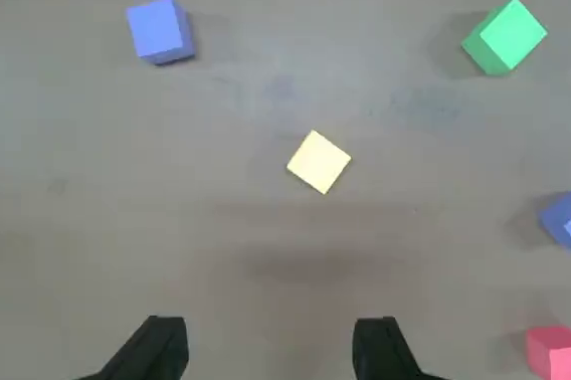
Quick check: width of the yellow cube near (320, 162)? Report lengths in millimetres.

Width-wise, the yellow cube near (320, 162) comes in at 65 millimetres.

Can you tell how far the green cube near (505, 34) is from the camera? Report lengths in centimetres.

Relative to the camera, the green cube near (505, 34) sits at a depth of 48.2 centimetres.

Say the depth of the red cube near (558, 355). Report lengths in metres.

In camera coordinates, the red cube near (558, 355) has a depth of 0.556 metres.

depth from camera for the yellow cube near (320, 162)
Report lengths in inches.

From where the picture was taken, the yellow cube near (320, 162) is about 19.8 inches away.

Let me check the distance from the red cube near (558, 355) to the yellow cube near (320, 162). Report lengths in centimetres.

The segment joining the red cube near (558, 355) and the yellow cube near (320, 162) has a length of 44.5 centimetres.

